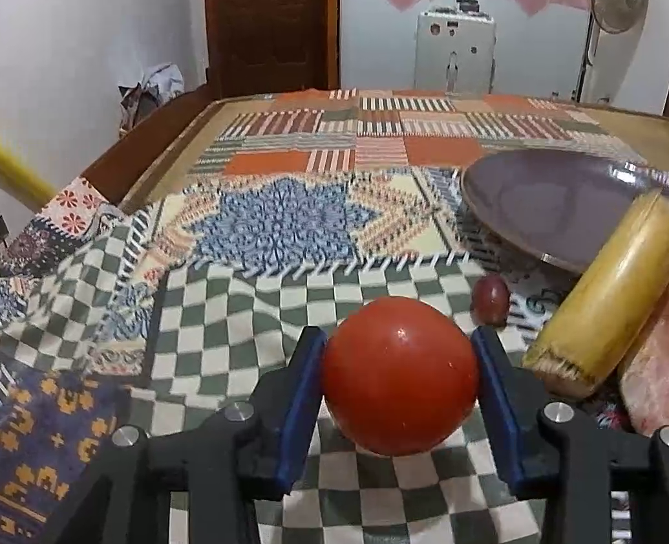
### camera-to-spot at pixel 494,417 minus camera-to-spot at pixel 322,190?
approximately -0.232 meters

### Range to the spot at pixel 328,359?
approximately 0.107 meters

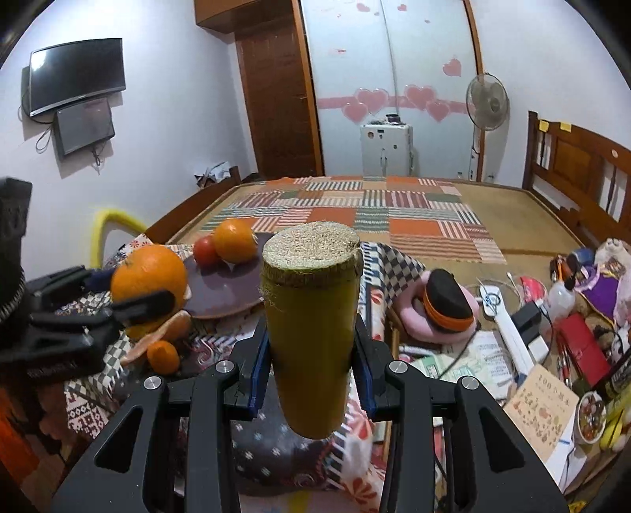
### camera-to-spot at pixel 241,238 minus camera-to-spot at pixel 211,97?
approximately -1.613 meters

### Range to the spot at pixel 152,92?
approximately 1.219 meters

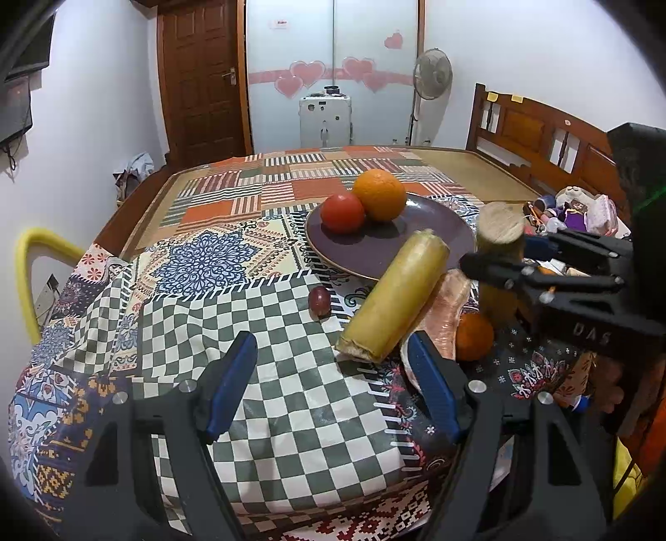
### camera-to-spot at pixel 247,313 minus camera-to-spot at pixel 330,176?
approximately -0.728 meters

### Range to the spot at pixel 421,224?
approximately 0.311 meters

